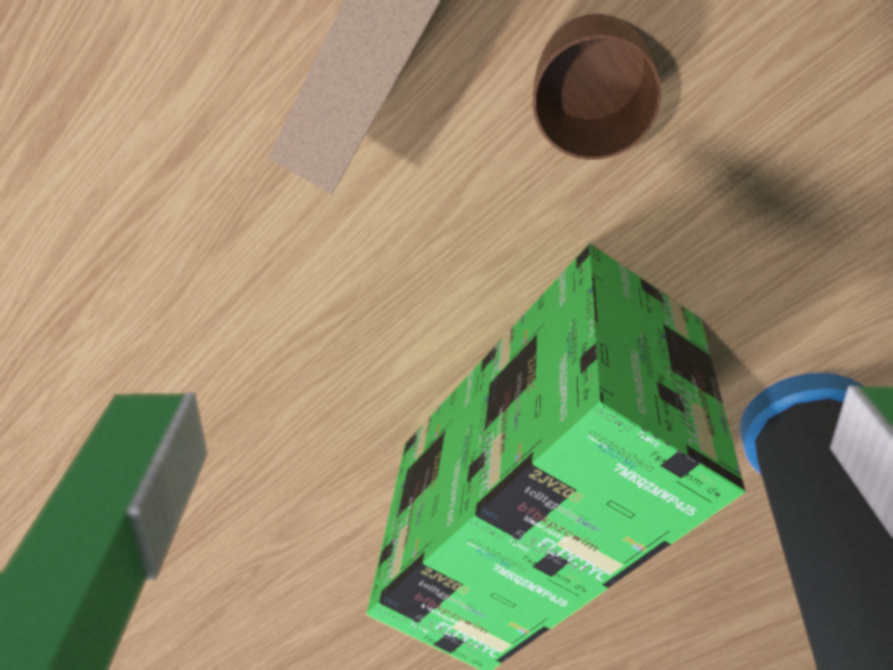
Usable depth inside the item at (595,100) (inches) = 1.9
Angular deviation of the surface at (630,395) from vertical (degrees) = 0
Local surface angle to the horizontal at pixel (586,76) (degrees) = 0
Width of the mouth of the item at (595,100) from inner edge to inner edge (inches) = 2.3
